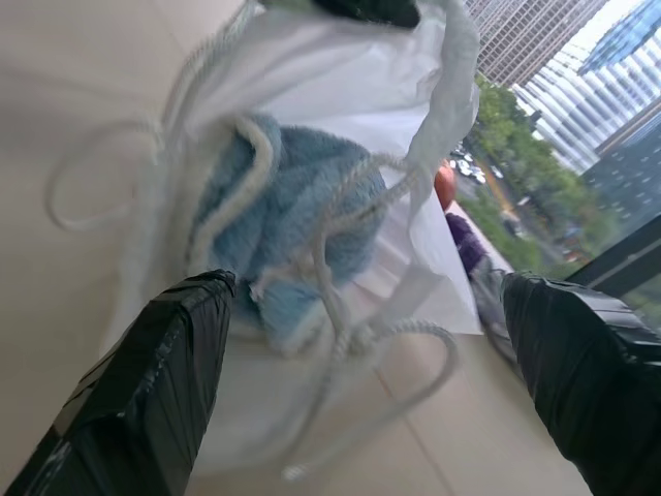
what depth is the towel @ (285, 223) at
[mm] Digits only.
192
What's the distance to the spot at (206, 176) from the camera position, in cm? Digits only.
18.8
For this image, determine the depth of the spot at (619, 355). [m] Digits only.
0.063
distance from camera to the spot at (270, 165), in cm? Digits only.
18.3
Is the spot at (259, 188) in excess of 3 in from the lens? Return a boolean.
True
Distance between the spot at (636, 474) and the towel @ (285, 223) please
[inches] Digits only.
6.0
